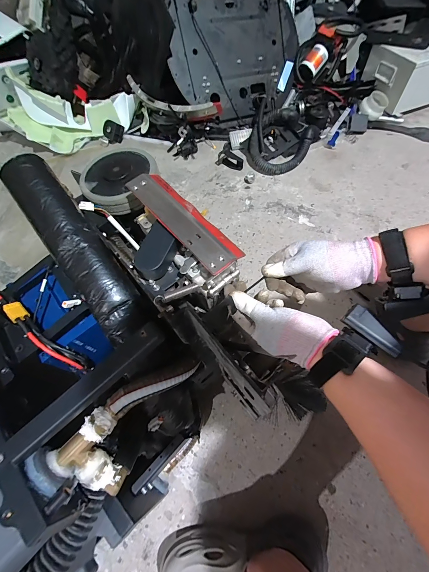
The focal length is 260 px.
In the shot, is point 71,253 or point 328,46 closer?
point 71,253

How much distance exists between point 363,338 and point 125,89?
126.0 centimetres

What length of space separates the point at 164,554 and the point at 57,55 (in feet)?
5.05

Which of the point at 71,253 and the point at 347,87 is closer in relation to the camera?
the point at 71,253

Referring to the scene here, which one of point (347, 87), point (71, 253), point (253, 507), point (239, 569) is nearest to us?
point (71, 253)

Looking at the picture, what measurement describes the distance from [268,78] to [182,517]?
1.43 m

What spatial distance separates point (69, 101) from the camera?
1.08 metres

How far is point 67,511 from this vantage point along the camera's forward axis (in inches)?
11.39

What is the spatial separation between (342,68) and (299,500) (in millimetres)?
1480

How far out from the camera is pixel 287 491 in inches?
21.97

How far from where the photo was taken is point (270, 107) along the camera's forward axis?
109.8 cm

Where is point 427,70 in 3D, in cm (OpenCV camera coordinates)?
(77.9, -79.0, 96.2)

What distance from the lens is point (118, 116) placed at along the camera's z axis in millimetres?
1110

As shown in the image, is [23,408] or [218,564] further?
[218,564]

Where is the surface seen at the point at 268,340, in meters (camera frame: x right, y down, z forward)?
(0.068, 0.068, 0.330)

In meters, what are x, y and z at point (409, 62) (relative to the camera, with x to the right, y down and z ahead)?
(0.701, -0.805, 0.947)

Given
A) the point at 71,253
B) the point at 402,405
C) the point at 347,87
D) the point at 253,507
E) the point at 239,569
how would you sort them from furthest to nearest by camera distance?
the point at 347,87 > the point at 253,507 > the point at 239,569 > the point at 71,253 > the point at 402,405

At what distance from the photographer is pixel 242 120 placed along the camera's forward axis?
1.09m

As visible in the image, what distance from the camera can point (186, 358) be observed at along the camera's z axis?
1.343 feet

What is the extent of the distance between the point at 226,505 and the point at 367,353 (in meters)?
0.49

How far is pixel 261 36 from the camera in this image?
38.66 inches

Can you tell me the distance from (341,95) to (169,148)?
0.73 meters

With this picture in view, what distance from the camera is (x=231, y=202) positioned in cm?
97.7
